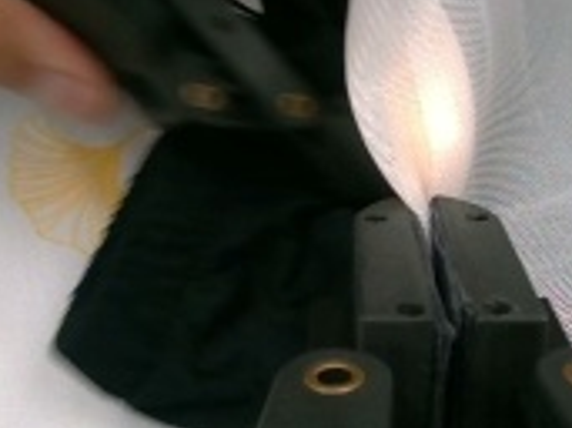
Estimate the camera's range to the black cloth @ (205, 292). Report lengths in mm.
195 millimeters.
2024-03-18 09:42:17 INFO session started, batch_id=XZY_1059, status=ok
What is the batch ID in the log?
XZY_1059
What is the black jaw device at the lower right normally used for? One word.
gripping
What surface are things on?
a white patterned surface
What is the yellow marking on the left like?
a fan-shaped leaf outline
